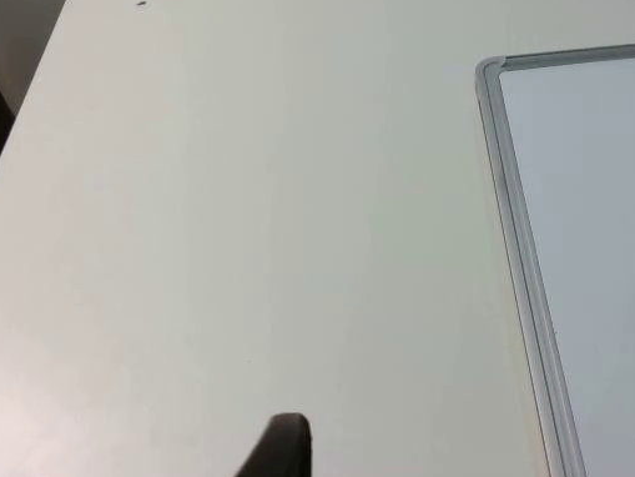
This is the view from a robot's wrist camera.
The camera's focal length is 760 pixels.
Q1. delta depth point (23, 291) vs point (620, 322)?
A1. Around 7.8 centimetres

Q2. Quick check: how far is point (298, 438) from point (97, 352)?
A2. Around 39.2 centimetres

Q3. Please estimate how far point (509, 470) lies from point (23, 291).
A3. Around 32.6 centimetres

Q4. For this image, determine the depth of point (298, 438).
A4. Around 10.3 centimetres

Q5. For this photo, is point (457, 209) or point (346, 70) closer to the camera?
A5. Point (457, 209)

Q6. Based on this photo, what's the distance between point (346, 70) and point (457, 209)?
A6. Around 18.0 centimetres

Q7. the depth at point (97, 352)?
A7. Around 47.1 centimetres

